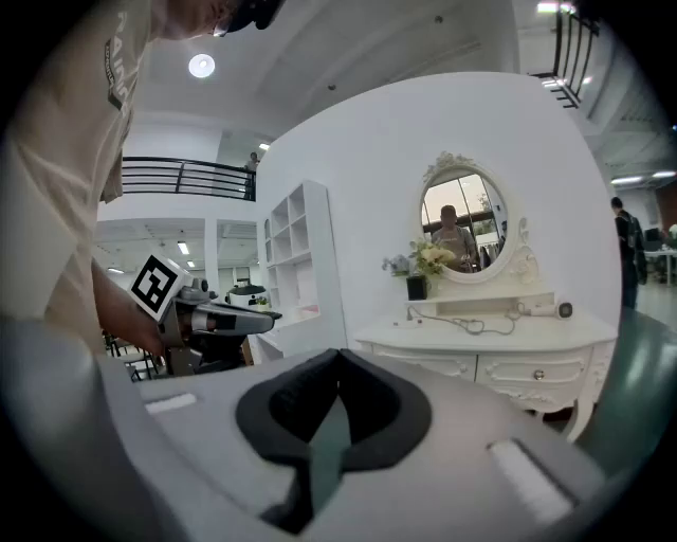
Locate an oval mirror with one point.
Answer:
(463, 229)

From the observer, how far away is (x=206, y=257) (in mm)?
2242

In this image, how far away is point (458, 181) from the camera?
0.72 m

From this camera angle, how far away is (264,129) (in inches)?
120.02

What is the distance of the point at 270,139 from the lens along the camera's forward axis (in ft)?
11.00

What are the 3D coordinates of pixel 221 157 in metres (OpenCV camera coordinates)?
(-2.905, -2.778, 2.934)

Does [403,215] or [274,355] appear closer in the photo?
[403,215]

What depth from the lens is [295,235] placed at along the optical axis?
1.48m

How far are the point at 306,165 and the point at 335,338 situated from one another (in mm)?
1876

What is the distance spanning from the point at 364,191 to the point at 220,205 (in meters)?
2.80

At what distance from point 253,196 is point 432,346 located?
12.361ft

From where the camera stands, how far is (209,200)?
91.92 inches

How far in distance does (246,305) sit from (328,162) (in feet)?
6.53

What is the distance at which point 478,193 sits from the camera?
662mm

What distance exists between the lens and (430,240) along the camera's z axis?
0.83 meters

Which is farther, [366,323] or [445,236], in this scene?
[366,323]

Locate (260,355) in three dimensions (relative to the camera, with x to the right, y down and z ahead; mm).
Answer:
(-782, 853, 1391)

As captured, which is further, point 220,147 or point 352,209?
point 220,147
